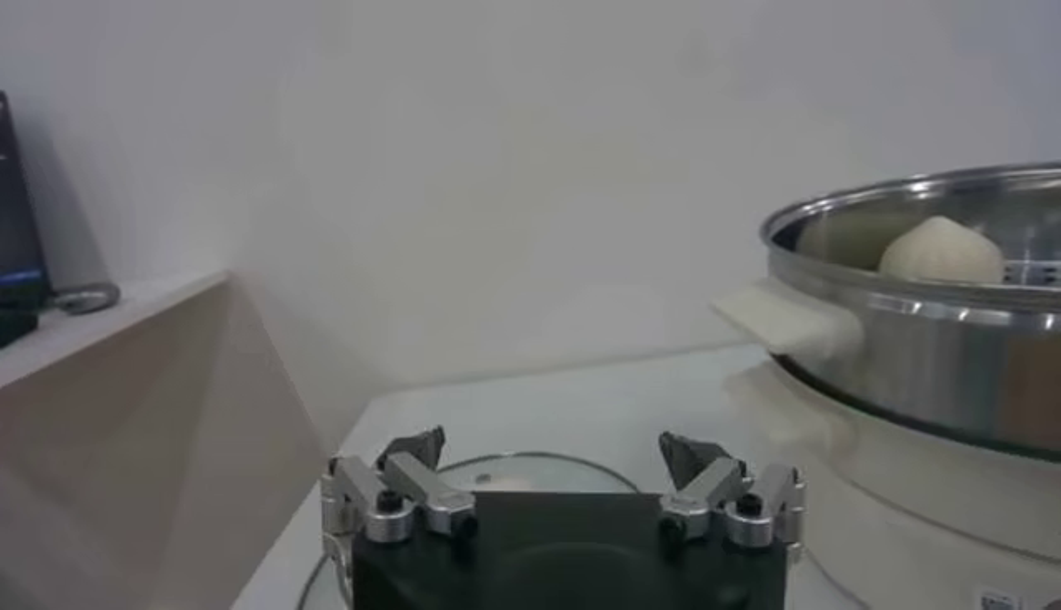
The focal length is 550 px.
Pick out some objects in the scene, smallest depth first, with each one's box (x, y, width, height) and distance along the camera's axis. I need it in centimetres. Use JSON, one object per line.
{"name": "stainless steel steamer pot", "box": [715, 162, 346, 299], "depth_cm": 22.4}
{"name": "white electric cooker", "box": [234, 346, 827, 264], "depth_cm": 27.6}
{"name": "white steamed bun", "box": [879, 215, 126, 68], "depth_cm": 38.0}
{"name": "glass lid", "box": [298, 453, 340, 157], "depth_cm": 52.3}
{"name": "black monitor", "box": [0, 91, 51, 221], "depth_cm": 70.4}

